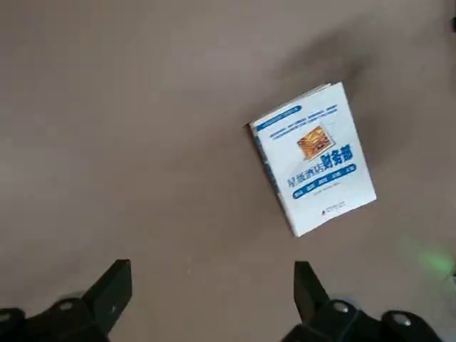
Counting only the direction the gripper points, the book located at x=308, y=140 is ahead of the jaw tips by 34.8 centimeters.
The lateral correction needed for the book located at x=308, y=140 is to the right.
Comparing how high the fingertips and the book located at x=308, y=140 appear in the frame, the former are lower.
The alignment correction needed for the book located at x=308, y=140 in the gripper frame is 14.2 centimeters to the right and 6.8 centimeters up.
